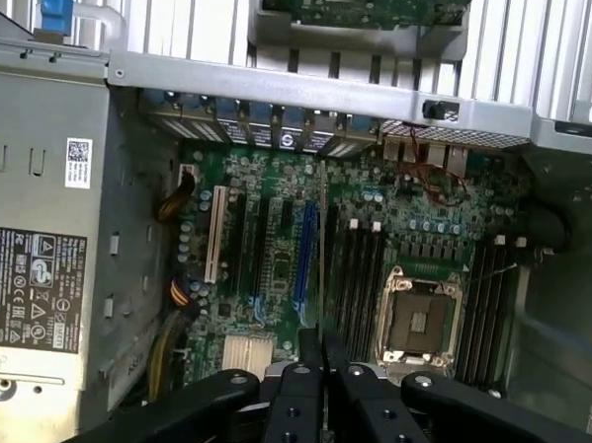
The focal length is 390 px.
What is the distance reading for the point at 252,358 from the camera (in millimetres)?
355

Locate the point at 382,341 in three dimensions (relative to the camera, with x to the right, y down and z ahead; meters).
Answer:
(0.083, 0.115, 0.368)

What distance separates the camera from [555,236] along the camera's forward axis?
0.34m

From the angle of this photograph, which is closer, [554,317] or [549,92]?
[554,317]

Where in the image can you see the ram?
(322, 245)

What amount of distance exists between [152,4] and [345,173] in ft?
0.77

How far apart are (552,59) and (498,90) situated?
0.06 m

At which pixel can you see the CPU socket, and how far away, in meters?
[417,321], 0.370 meters

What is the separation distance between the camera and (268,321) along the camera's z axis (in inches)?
14.24

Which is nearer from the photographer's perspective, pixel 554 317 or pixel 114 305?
pixel 114 305

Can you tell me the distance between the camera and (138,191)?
0.26 meters

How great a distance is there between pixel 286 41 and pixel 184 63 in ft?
0.63

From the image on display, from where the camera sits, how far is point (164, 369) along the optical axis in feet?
0.92

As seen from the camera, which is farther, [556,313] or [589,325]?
[556,313]

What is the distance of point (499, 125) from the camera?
21.1cm

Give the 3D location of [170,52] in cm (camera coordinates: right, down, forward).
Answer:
(-11.6, -15.7, 35.9)

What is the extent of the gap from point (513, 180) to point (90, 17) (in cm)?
36.6

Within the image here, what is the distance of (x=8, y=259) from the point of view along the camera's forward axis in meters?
0.20

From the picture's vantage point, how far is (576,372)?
301 mm
